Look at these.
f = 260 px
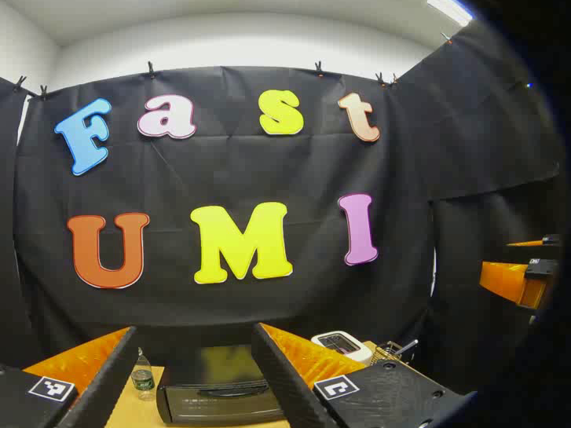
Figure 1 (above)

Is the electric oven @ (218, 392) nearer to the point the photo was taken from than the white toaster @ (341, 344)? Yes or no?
yes

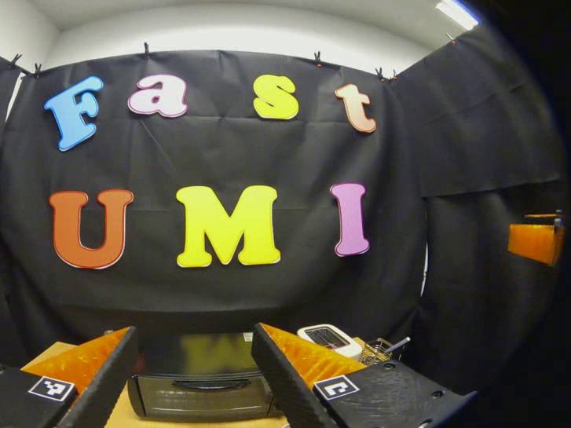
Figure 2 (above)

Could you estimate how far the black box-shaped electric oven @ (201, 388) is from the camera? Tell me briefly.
Estimated at 31.7 cm.

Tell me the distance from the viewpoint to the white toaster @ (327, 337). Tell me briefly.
That's 58.3 cm.

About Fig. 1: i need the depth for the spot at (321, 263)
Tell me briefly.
About 89.9 cm.

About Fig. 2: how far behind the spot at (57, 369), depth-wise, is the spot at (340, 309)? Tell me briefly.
The spot at (340, 309) is farther by 85.2 cm.

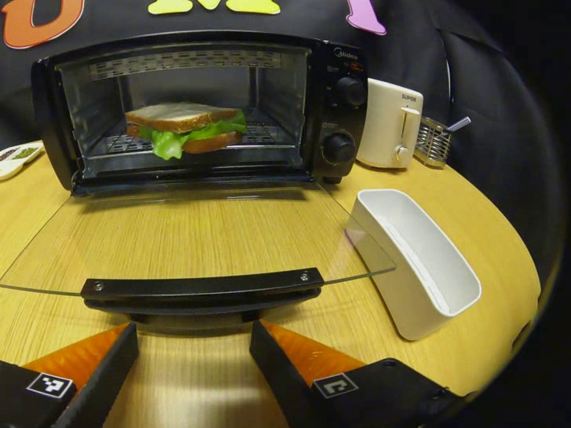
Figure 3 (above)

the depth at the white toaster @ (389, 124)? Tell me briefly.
32.9 cm or so.

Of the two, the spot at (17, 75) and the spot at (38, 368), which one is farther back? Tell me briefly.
Probably the spot at (17, 75).

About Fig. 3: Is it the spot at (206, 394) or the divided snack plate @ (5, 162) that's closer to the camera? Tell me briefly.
the spot at (206, 394)

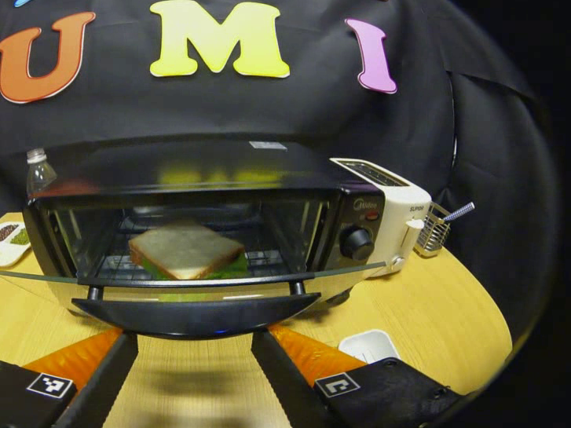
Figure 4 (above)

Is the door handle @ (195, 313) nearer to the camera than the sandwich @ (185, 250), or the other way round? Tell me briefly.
The door handle is closest.

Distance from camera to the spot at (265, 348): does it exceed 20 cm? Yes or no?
no

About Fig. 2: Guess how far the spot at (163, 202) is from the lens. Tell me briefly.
Around 73.1 cm.

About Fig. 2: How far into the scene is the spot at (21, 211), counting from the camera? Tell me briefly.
About 47.5 cm from the camera.

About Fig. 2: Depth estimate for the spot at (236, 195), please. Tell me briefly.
That's 82.0 cm.

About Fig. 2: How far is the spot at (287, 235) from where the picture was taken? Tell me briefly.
Around 86.7 cm.

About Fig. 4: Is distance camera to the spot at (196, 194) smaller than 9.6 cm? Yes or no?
no

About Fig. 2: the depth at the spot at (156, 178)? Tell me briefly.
Depth: 72.9 cm.

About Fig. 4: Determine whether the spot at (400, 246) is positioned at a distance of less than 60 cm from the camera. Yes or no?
yes

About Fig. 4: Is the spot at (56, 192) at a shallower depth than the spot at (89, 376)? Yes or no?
no

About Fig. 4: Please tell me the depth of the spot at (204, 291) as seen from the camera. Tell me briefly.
About 11.8 cm.

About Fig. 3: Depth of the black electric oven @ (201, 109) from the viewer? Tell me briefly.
Around 24.4 cm.

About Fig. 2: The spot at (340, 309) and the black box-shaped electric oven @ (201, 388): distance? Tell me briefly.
Around 68.4 cm.

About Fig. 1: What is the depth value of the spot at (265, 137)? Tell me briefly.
92.9 cm.

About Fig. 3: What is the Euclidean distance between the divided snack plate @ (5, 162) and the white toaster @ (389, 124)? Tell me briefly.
They're about 67.0 cm apart.

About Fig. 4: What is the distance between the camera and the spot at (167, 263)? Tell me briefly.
22.8 cm.

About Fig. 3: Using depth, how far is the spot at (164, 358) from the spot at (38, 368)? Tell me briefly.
7.9 cm

